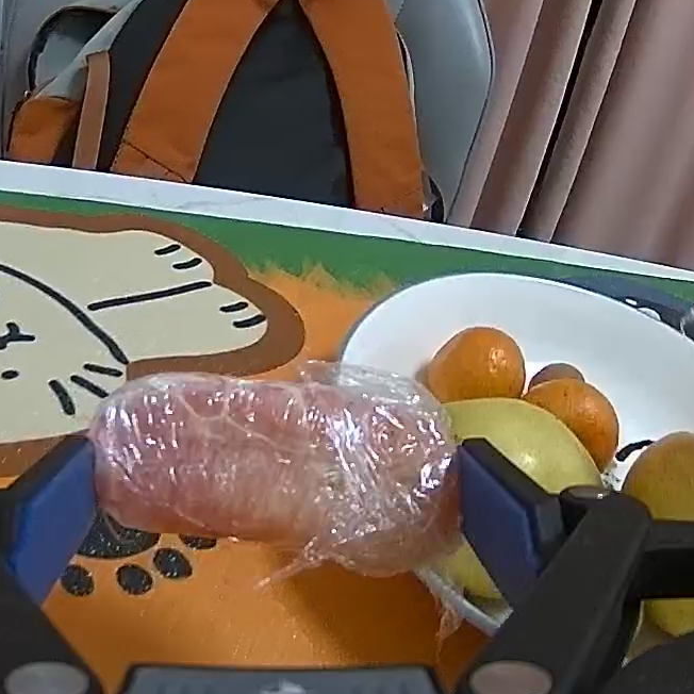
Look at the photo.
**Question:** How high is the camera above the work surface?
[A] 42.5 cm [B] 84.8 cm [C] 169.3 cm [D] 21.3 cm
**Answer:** [D]

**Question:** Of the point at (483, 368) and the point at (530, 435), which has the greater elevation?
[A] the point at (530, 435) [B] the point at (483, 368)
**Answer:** [A]

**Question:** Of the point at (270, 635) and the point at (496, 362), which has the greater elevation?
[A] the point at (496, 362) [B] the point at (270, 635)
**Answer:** [A]

